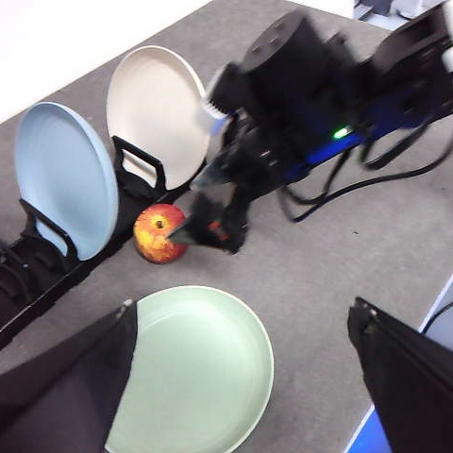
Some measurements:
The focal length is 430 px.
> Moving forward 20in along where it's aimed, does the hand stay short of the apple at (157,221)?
No
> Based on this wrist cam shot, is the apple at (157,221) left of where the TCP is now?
Yes
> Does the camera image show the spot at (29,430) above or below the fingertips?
Below
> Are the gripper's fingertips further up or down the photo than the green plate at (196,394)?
Up
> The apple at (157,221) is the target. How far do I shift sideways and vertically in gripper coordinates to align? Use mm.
111mm left, 111mm down
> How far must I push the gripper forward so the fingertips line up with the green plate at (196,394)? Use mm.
254mm
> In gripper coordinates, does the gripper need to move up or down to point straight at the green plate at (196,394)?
Down
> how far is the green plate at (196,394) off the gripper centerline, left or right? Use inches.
2.0in left
